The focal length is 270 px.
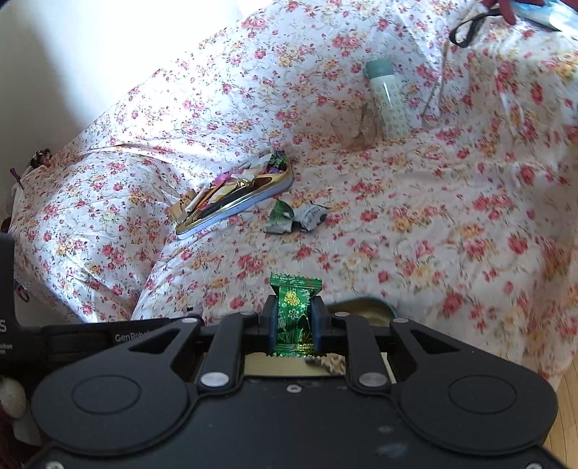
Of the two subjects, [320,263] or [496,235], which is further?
[320,263]

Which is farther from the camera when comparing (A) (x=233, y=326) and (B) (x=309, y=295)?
(B) (x=309, y=295)

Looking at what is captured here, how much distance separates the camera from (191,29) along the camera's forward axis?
0.474 metres

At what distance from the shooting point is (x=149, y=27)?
46.2cm

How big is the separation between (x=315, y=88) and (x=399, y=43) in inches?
8.99

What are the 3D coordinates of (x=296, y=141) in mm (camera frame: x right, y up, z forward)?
(1, 253, 692)

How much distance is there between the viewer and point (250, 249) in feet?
1.517

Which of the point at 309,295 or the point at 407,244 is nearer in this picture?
the point at 309,295

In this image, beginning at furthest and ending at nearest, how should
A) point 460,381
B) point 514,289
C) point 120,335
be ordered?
point 514,289 > point 120,335 > point 460,381

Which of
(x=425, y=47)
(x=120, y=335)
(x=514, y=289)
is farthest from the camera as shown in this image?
(x=425, y=47)

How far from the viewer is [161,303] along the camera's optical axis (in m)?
0.452

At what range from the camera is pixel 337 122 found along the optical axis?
645 mm

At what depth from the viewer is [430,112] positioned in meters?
0.518

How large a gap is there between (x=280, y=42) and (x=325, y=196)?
1.165ft

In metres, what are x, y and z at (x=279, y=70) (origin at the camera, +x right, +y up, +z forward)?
(-0.036, 0.364, 0.508)

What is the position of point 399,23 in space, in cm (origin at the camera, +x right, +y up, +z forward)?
(21.1, 43.6, 39.1)

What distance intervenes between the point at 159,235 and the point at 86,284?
0.860ft

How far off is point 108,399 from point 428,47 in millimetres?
646

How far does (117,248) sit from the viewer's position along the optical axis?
0.513 m

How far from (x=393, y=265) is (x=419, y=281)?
0.134 ft

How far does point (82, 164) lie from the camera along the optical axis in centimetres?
58.3

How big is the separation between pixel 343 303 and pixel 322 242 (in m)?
0.128

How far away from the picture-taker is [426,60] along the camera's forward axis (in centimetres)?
42.7
